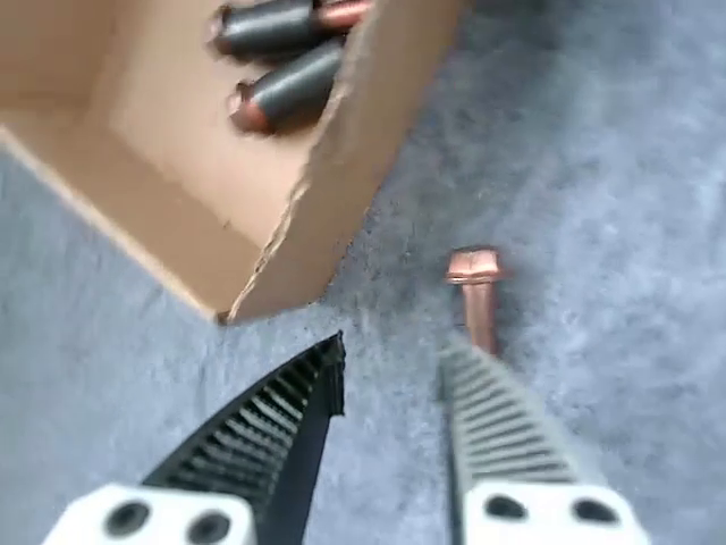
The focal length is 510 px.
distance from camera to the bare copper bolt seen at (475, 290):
15.2 cm
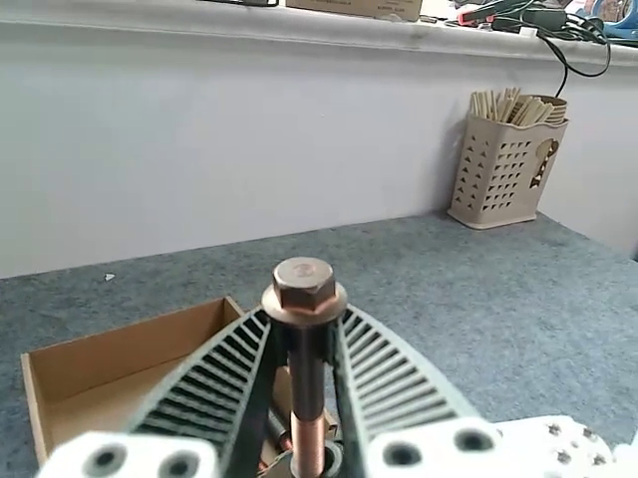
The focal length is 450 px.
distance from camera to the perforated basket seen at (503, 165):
62.4 cm
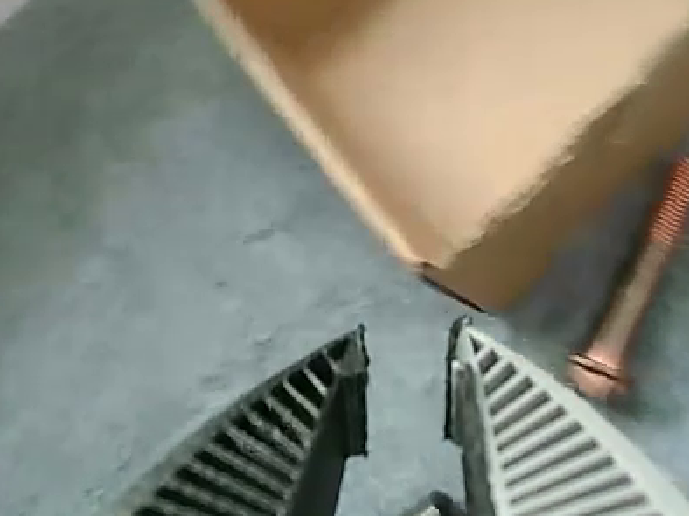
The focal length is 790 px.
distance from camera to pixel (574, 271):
23.0 cm
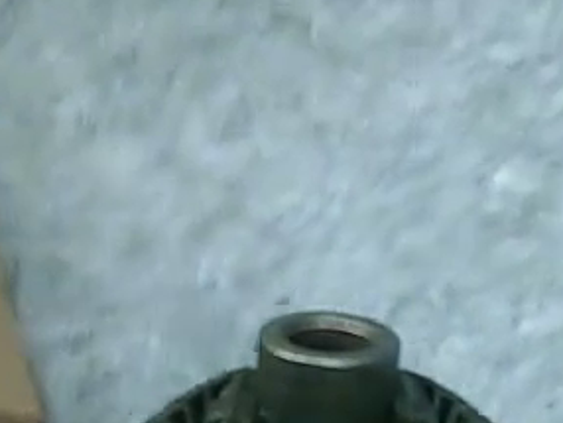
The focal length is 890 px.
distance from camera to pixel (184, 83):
21.1 cm
